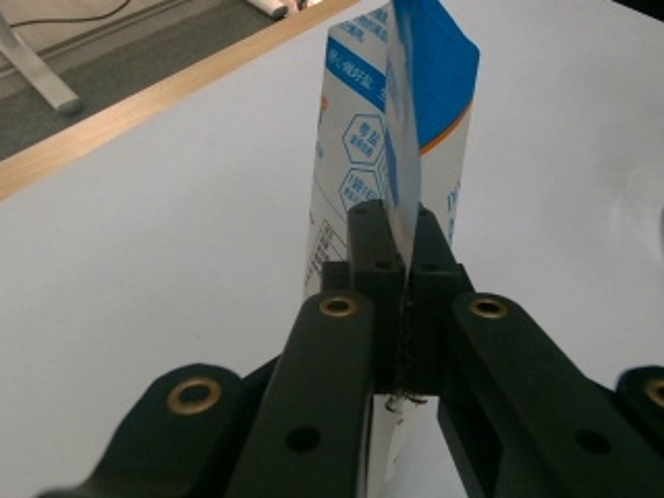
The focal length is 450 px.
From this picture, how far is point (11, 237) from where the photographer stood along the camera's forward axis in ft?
0.892

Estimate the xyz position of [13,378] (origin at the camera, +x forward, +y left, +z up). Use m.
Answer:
(0.225, 0.154, -0.063)

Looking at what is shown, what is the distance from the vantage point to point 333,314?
0.076m

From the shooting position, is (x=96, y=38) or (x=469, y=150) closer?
(x=469, y=150)

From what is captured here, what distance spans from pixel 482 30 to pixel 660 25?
0.194 m

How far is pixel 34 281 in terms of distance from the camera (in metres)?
0.256

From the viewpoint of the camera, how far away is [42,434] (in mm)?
211

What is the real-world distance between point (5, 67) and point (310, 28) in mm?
1511

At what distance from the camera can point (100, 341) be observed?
0.776 ft

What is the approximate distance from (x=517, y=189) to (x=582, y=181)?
51 millimetres

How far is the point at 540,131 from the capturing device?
1.103 ft

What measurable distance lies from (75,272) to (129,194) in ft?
0.199

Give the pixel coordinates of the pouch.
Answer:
[389, 156]

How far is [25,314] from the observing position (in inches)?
9.63

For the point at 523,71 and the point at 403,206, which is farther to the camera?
the point at 523,71

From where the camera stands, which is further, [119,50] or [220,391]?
[119,50]

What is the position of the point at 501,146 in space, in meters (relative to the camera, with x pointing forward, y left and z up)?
(0.326, -0.126, 0.076)

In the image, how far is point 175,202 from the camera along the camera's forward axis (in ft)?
0.947
